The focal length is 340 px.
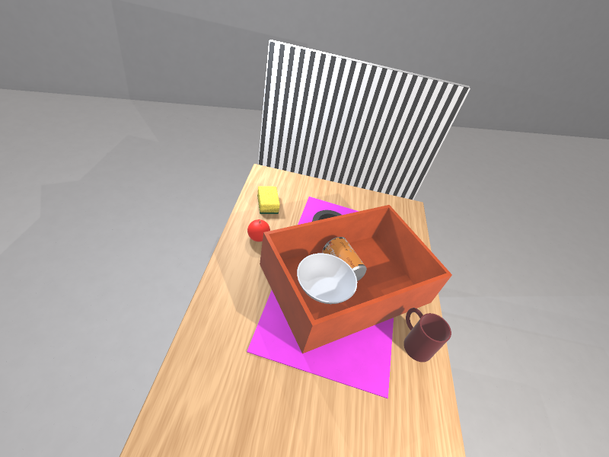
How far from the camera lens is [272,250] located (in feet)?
2.582

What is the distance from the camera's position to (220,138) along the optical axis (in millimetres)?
2710

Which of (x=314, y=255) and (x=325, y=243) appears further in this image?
(x=325, y=243)

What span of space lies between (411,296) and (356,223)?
0.251 meters

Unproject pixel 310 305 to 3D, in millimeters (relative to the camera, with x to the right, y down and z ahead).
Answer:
(16, 186, 832)

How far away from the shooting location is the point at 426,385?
74.6cm

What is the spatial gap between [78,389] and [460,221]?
2.394 meters

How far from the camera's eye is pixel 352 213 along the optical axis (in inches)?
36.18

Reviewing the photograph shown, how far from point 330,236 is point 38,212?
5.911 feet

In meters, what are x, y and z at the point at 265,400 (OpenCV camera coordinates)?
(-0.076, 0.333, 0.669)

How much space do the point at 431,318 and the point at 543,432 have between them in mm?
1260

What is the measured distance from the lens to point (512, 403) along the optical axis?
157.6 centimetres

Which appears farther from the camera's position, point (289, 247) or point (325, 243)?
point (325, 243)

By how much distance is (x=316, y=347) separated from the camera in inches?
29.82

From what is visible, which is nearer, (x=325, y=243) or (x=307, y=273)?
(x=307, y=273)

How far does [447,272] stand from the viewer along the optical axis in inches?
32.48

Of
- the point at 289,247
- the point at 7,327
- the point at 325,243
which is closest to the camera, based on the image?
the point at 289,247

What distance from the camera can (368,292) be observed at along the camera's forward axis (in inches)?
35.05

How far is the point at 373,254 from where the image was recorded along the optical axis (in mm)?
990

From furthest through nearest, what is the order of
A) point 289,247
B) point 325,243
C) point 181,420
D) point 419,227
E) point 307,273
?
point 419,227 → point 325,243 → point 289,247 → point 307,273 → point 181,420

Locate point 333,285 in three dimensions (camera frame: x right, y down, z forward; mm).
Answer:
(71, 137, 832)

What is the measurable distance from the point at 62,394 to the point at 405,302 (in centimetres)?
132.8

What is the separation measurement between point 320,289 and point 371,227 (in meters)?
0.285
